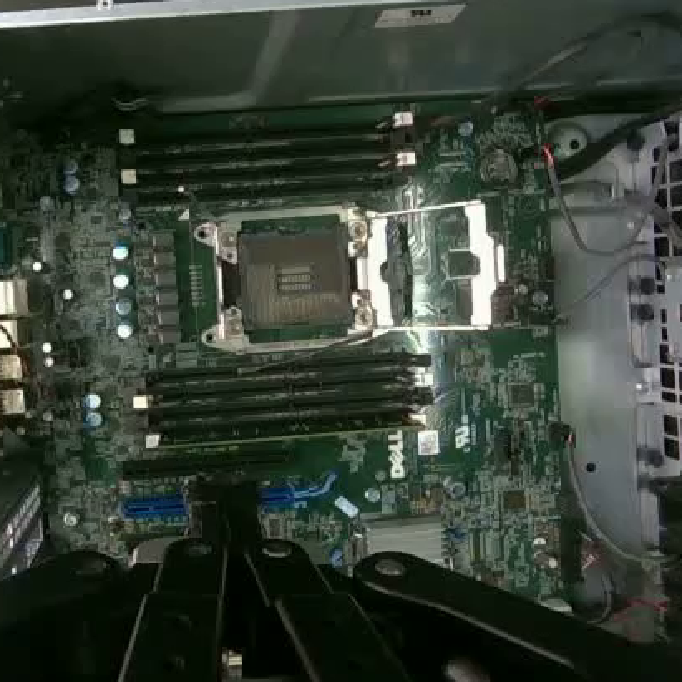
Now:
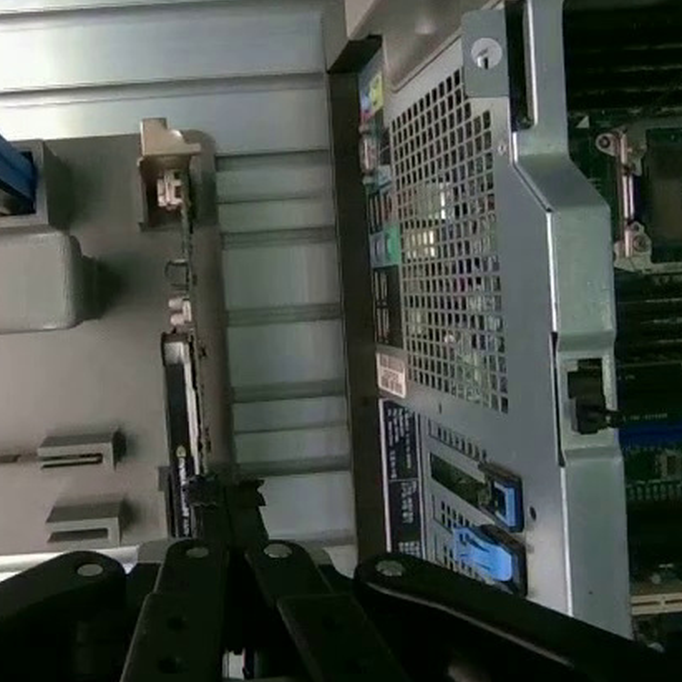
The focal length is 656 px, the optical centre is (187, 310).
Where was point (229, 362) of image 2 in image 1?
out of view
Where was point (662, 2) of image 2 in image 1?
[253, 105]
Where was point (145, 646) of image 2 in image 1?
on the gripper
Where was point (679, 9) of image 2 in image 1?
[271, 110]
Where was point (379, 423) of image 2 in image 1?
hidden
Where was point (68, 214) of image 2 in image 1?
out of view
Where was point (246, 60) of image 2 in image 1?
out of view
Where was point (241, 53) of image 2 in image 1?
out of view
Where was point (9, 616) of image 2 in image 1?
on the gripper
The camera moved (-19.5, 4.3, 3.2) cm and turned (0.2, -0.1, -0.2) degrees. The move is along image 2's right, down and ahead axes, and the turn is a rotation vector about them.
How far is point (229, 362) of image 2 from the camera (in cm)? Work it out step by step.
Match in image 1: out of view, so can't triangulate
Depth ≈ 33.8 cm
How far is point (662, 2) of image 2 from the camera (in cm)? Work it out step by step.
Match in image 1: (253, 105)
Lens distortion: too large to triangulate
Depth ≈ 31.4 cm
